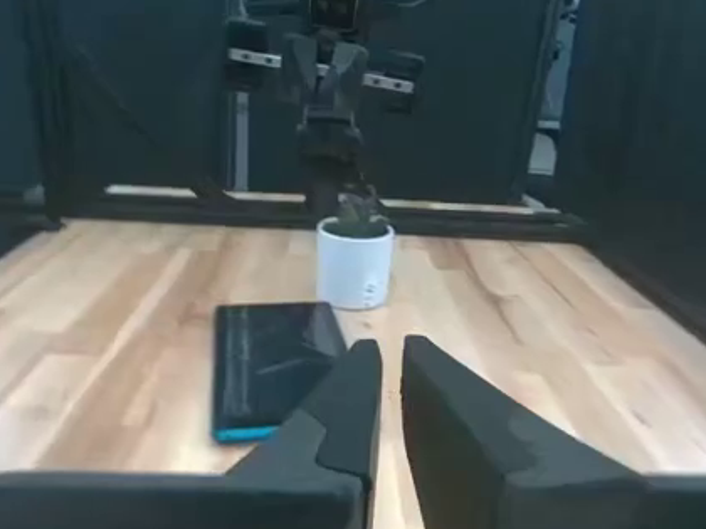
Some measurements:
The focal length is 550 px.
Query: distance from camera to point column 463, row 47?
Result: 56.5 inches
Query: distance from camera to point column 340, row 321?
Result: 20.2 inches
Query: What's the camera's distance to point column 454, row 7?
Result: 55.1 inches
Query: What distance separates point column 94, row 121 from the camera?
Result: 30.1 inches
Query: please estimate depth for point column 118, row 19
Result: 42.6 inches
Query: Which object lies further away from the lens, point column 120, row 355 or point column 17, row 34?
Result: point column 17, row 34
Query: I'd like to know the distance between point column 463, row 47 and point column 17, row 34.
Result: 42.3 inches
